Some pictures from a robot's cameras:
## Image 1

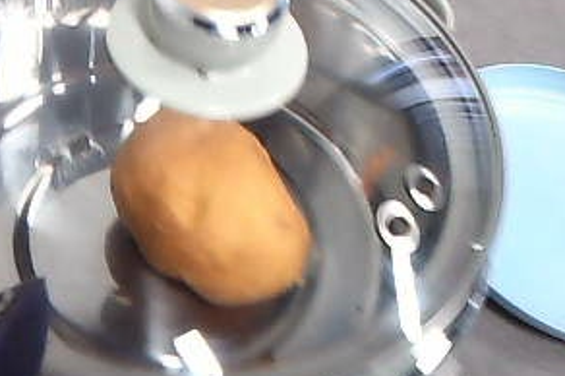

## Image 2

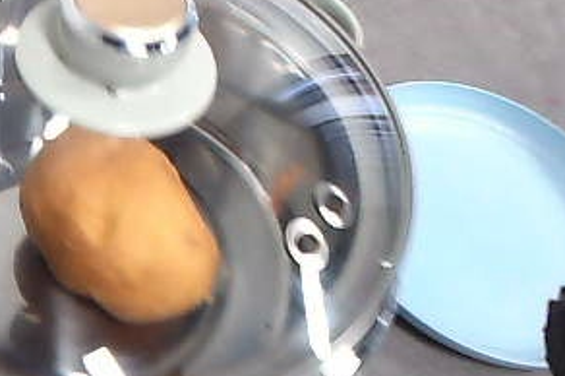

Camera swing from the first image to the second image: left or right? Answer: right
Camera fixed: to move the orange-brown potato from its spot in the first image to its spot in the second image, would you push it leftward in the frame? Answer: yes
